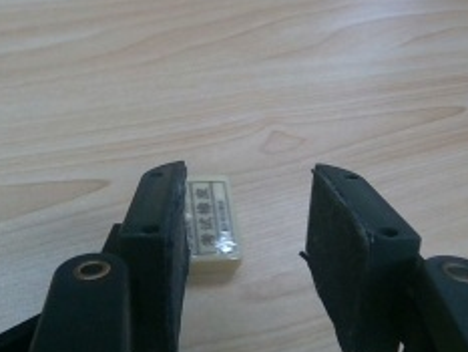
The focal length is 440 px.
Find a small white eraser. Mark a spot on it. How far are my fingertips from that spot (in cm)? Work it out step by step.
Where the fingertips would meet: pixel (246, 216), depth ≈ 11.4 cm
Small white eraser: pixel (209, 214), depth ≈ 14.7 cm
Ahead = object depth - fingertip depth = 14.7 - 11.4 = 3.3 cm
Right of the fingertips ≈ -0.9 cm
Down from the fingertips ≈ 0.1 cm
Straight-line distance = √(ahead² + right² + down²) = √(3.3² + (-0.9)² + 0.1²) = 3.4 cm
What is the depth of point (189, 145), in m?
0.18
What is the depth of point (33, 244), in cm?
14.6
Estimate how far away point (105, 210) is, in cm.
15.6
